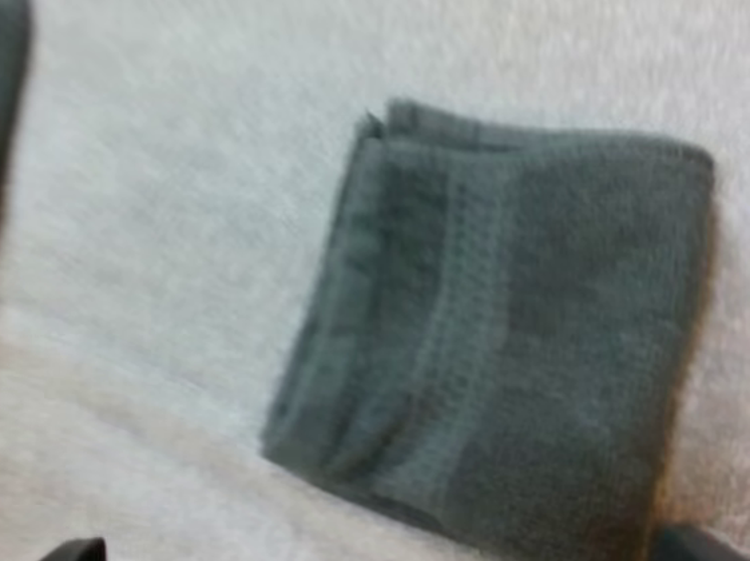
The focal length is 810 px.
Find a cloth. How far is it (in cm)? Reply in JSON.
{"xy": [484, 369], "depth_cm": 30.5}
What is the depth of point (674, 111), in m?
0.291
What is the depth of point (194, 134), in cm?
38.5
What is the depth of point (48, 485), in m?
0.396
